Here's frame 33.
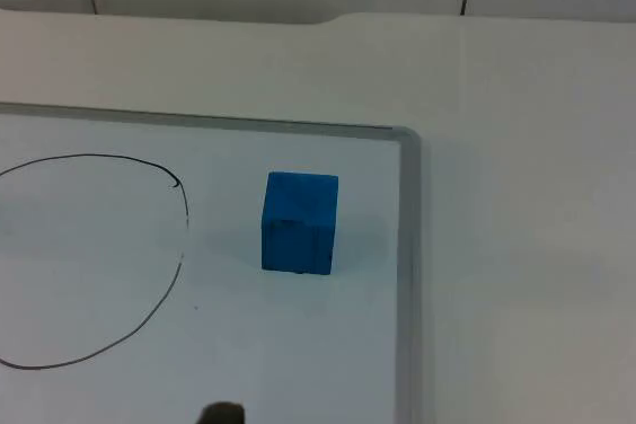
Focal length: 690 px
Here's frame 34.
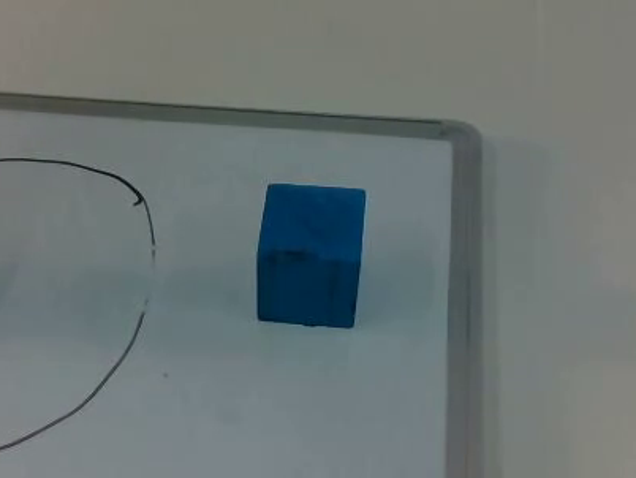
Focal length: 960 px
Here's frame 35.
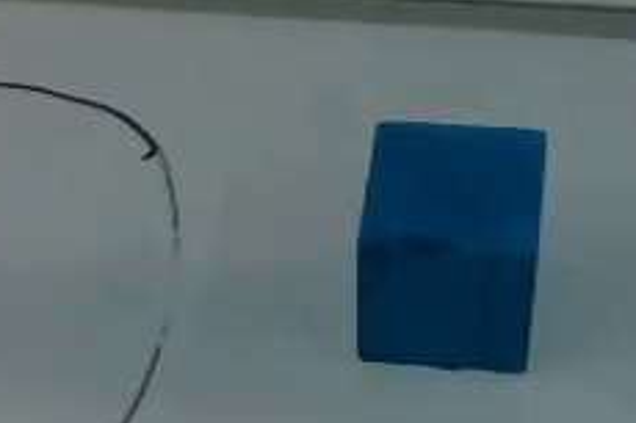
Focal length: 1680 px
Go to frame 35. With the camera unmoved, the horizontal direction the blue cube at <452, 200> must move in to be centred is left.
